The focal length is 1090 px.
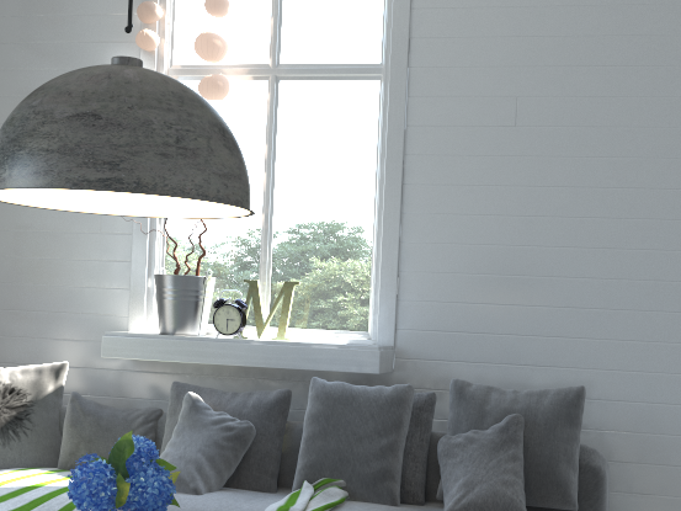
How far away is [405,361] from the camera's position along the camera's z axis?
5530 millimetres

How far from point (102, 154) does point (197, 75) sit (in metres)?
3.86

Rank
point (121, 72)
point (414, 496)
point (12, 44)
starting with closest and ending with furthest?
point (121, 72)
point (414, 496)
point (12, 44)

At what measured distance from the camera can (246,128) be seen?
234 inches

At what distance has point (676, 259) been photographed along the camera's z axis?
5.19 metres

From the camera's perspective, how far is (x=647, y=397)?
5178 millimetres

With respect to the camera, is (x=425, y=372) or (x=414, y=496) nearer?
(x=414, y=496)

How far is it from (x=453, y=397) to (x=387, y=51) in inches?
72.6

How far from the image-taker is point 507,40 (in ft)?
18.0

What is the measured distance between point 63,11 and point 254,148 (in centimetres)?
133

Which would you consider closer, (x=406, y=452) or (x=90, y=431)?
(x=406, y=452)

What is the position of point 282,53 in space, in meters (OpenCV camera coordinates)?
(-0.30, -1.06, 5.90)

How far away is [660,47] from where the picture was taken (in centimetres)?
528

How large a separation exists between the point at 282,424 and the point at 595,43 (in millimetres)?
2400

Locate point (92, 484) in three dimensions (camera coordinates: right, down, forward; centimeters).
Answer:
(-54, 50, 239)

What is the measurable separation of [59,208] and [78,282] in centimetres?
344

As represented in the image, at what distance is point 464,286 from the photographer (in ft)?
17.9

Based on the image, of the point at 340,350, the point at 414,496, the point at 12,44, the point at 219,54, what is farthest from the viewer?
the point at 12,44

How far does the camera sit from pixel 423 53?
561 cm

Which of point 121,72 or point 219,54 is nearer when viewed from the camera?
point 121,72

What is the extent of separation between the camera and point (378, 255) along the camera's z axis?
18.5ft

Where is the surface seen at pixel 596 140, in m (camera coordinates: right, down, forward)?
(1.25, -0.56, 5.33)

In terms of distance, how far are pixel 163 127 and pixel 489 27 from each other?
139 inches
